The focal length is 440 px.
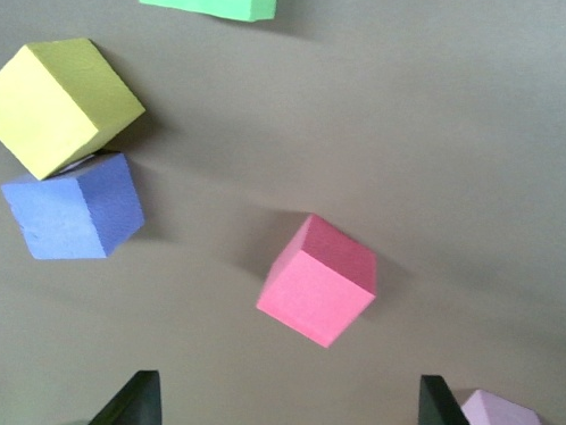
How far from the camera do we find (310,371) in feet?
1.335

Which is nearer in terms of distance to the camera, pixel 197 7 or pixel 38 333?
pixel 197 7

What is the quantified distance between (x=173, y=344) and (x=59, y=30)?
0.277 meters

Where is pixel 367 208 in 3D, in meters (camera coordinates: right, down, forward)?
(0.064, -0.003, 0.328)

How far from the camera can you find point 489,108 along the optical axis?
0.924 feet

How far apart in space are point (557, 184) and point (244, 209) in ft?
0.748

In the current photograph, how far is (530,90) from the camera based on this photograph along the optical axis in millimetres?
272

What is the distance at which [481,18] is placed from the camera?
0.262 meters

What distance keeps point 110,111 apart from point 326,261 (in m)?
0.171

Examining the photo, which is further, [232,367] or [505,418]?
[232,367]

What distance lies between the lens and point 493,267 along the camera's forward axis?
1.074 ft

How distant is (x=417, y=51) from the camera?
277mm

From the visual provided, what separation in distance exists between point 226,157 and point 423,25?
16.1 centimetres

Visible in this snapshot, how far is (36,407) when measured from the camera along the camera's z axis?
50.4 centimetres

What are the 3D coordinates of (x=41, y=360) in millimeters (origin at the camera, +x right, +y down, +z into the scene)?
(-250, 154, 469)

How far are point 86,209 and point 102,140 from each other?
0.161ft

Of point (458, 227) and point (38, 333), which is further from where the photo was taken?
point (38, 333)

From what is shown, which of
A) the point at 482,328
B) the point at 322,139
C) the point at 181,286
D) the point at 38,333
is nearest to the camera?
the point at 322,139

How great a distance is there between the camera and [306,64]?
0.964 ft

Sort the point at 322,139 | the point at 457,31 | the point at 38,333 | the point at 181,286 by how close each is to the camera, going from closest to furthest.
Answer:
the point at 457,31 → the point at 322,139 → the point at 181,286 → the point at 38,333

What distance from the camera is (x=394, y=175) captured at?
0.313 metres

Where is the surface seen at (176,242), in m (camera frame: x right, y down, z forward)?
(-0.087, 0.025, 0.373)

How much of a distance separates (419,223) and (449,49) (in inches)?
4.82
